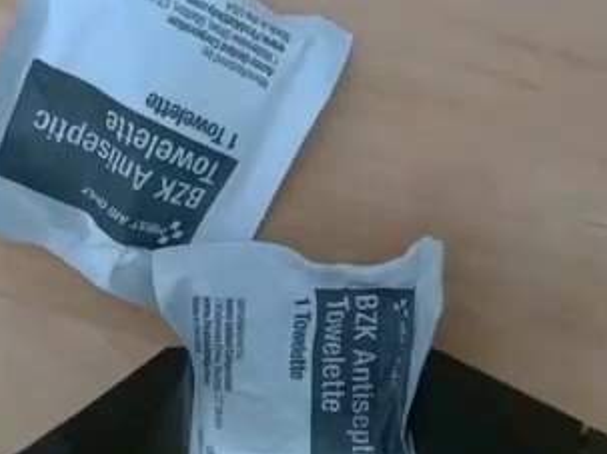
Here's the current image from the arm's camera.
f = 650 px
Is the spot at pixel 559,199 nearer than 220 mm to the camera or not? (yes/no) yes
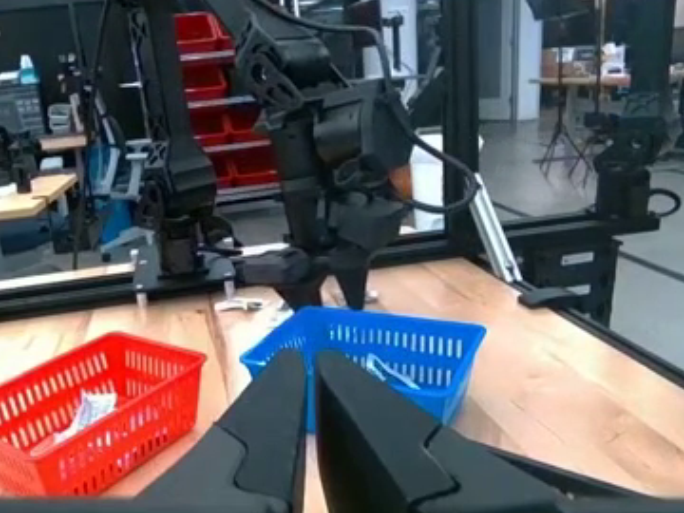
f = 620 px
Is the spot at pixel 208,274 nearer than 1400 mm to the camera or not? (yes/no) yes
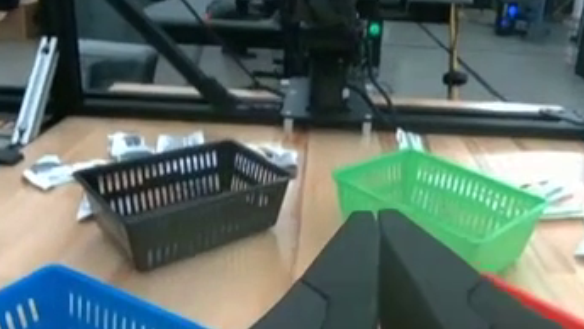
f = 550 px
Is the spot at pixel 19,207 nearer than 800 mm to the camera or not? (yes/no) yes
